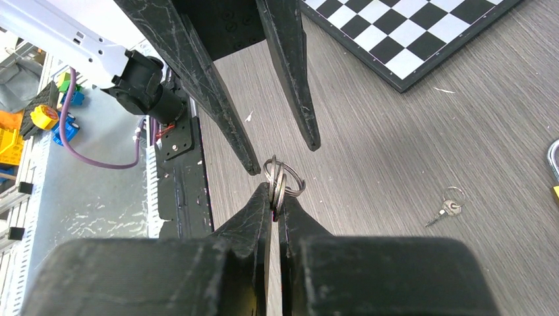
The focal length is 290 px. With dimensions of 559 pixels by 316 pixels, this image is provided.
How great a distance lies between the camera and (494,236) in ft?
0.96

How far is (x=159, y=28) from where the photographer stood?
0.11m

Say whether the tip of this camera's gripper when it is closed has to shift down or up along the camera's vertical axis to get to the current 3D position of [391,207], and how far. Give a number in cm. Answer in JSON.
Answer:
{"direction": "down", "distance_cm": 4.2}

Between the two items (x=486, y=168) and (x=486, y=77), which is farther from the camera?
(x=486, y=77)

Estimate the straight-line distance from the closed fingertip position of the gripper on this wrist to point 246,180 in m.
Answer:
0.30

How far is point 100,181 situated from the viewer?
598mm

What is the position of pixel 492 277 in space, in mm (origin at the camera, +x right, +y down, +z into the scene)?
(211, 118, 281)

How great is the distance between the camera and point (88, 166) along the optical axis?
2.084 ft

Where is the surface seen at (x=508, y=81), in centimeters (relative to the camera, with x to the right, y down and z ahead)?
(27.3, -9.3, 33.9)

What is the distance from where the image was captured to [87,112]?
724 millimetres

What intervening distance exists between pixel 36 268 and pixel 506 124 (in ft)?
2.80

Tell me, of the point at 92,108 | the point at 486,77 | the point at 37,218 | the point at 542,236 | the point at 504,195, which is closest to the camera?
the point at 542,236

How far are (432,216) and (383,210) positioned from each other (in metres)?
0.05

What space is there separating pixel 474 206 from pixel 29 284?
31.44 inches

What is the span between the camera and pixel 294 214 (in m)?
0.10

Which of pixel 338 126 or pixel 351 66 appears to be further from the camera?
pixel 351 66

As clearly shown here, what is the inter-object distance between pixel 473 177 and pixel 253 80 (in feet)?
1.22

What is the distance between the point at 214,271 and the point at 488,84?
42.3 cm

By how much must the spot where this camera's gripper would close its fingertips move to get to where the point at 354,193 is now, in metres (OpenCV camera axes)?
(0.098, 0.028, 0.220)

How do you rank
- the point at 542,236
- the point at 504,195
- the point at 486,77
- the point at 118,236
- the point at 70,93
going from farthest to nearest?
the point at 118,236, the point at 70,93, the point at 486,77, the point at 504,195, the point at 542,236

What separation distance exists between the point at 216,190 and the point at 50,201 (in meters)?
0.47

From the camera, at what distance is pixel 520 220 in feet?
0.94

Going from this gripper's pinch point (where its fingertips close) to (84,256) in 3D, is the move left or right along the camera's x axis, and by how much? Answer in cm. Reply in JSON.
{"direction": "left", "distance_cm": 1.9}

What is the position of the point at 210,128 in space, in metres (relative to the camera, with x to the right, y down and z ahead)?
(-0.129, -0.055, 0.521)

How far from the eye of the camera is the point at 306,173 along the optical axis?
408 millimetres

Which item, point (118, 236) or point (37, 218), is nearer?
point (118, 236)

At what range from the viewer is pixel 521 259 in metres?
0.28
